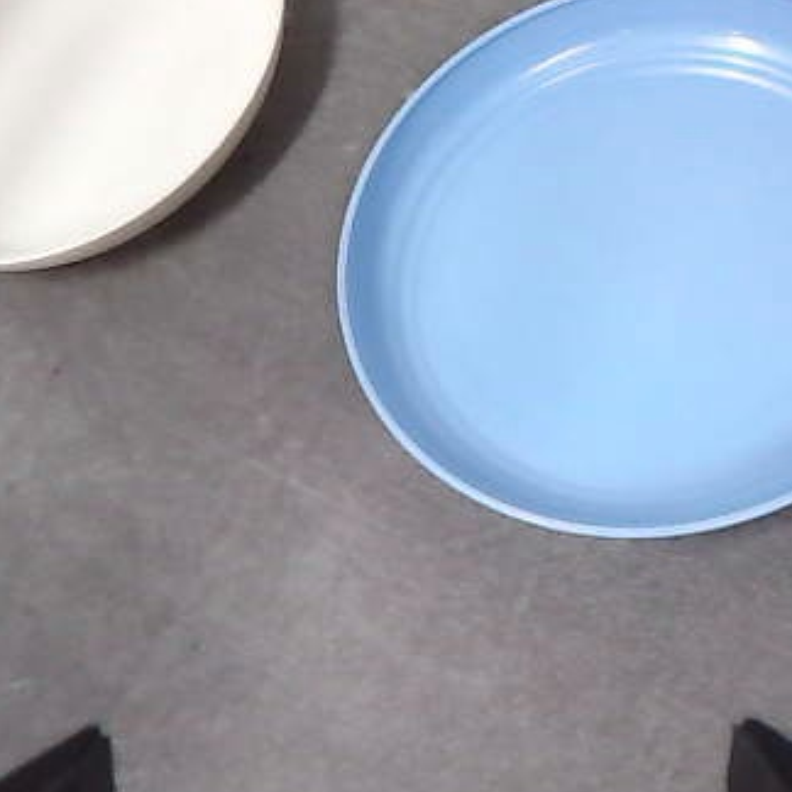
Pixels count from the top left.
Q1. Is the white plate seen at (55, 72) farther from the left or right edge of the photo?
A1. right

Q2. If this image were projected onto a see-through screen, is the blue plate seen at (663, 240) on the right or left for viewers on the projector's side?
A2. right

Q3. Stitching this image onto the left end of a panorama, would the white plate seen at (55, 72) sit nearer the stitch line than the far edge?
A3. no

